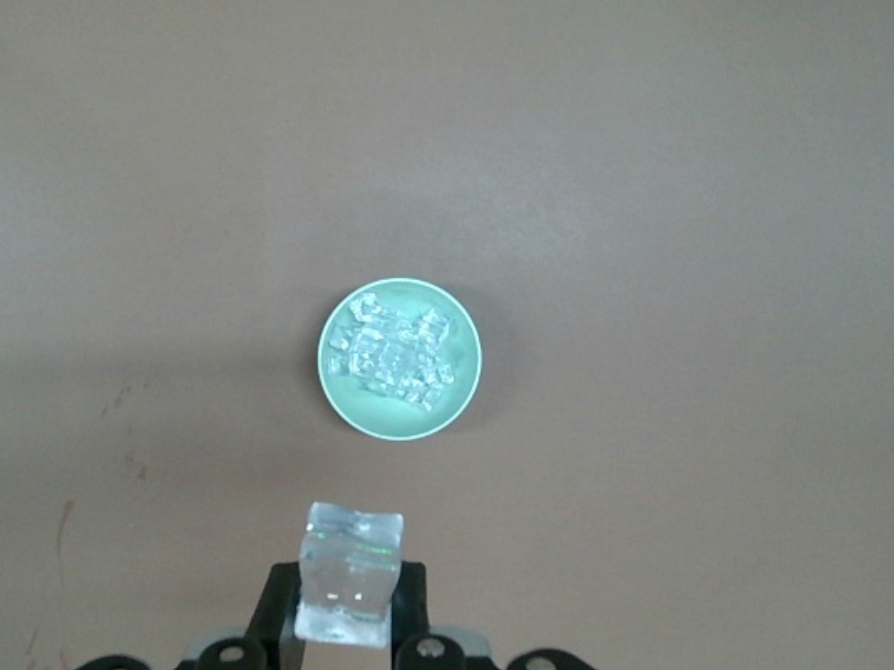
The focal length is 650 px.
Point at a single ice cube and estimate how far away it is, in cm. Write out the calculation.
Position in the image: (347, 575)
Edge pixels: (336, 644), (358, 512)
Span in pixels = √((358 − 336)² + (644 − 512)²) = 134 px
True span ≈ 3.2 cm
Depth = focal length × true span ÷ span in pixels = 650 × 3.2 ÷ 134 = 15.5 cm
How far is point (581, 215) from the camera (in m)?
0.569
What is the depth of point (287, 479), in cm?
60.0
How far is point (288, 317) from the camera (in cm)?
57.9
